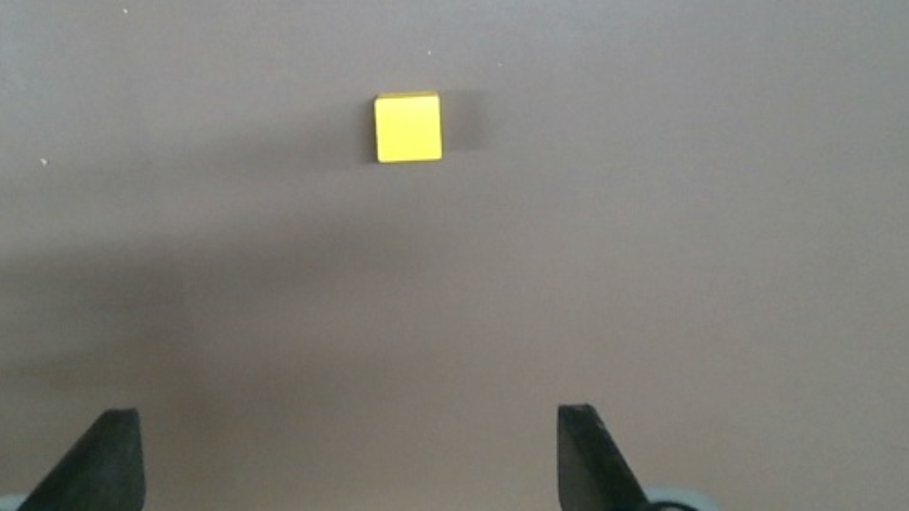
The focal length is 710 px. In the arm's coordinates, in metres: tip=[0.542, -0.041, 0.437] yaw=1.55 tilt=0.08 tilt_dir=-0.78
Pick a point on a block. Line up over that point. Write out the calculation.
Block: at (406, 114)
Going straight down, the gripper lands at: (405, 151)
Error right in the image ≈ 0.001 m
Error up in the image ≈ 0.029 m
Image right, in the arm's axes = (cos(yaw), sin(yaw)) = (cos(1.55), sin(1.55)) = (0.021, 1.000)
Image up, in the arm's axes = (-sin(yaw), cos(yaw)) = (-1.000, 0.021)
Move = error right × image right + error up × image up = 0.001 × (0.021, 1.000) + 0.029 × (-1.000, 0.021) = (-0.029, 0.002) m
Goal = tip + move = (0.542, -0.041) + (-0.029, 0.002) = (0.513, -0.039) m
Length of the move = √((-0.029)² + 0.002²) = 0.029 m
Lined up already (within 0.02 m)? 0.029 ≥ 0.02, so no
